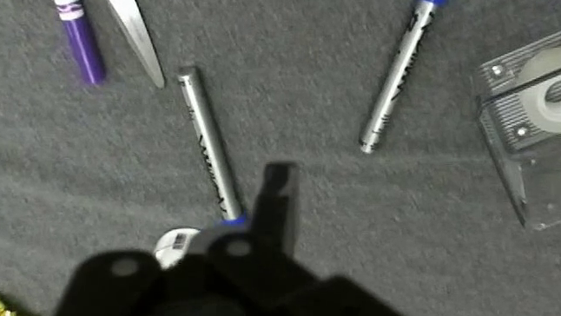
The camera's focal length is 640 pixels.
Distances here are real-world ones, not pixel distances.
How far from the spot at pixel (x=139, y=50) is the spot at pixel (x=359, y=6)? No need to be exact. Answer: A straight line from the spot at pixel (x=359, y=6) to the spot at pixel (x=139, y=50) would be 0.15 m long.
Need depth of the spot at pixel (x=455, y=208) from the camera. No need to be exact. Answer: The spot at pixel (x=455, y=208) sits 0.49 m from the camera.
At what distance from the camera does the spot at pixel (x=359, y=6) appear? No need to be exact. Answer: From the viewpoint of this photo, the spot at pixel (x=359, y=6) is 0.41 m away.
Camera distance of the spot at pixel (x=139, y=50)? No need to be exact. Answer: The spot at pixel (x=139, y=50) appears at a camera distance of 0.44 m.
